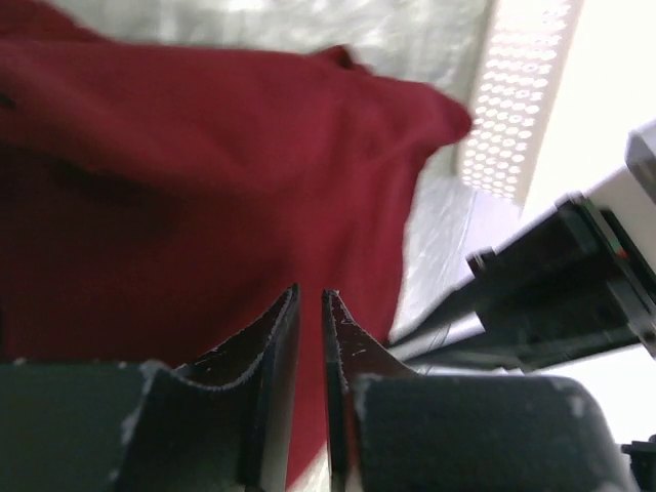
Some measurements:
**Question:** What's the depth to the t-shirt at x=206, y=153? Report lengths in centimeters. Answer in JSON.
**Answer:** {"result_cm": 11.9}

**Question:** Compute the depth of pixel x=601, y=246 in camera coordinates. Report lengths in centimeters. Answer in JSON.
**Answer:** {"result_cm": 17.3}

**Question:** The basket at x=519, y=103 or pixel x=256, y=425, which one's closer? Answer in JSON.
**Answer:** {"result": "pixel x=256, y=425"}

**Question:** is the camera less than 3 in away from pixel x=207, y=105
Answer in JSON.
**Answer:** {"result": false}

